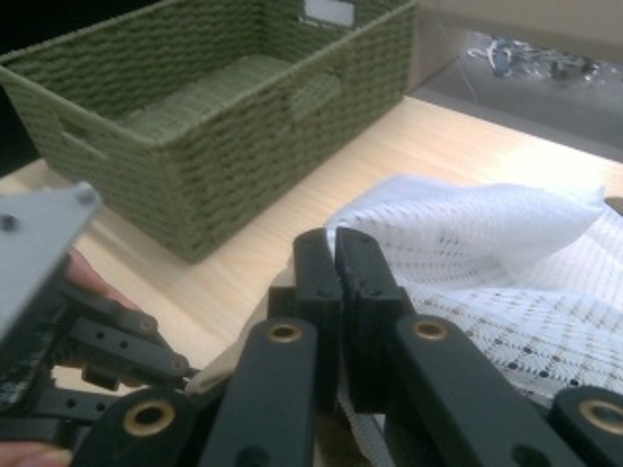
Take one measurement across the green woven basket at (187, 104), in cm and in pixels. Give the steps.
Real size ≈ 41.0 cm
Edges: (61, 171), (408, 54)
Apparent size = √((408 − 61)² + (171 − 54)²) = 366 px
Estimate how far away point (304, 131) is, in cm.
41.0
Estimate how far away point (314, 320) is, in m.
0.078
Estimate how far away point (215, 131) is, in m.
0.318
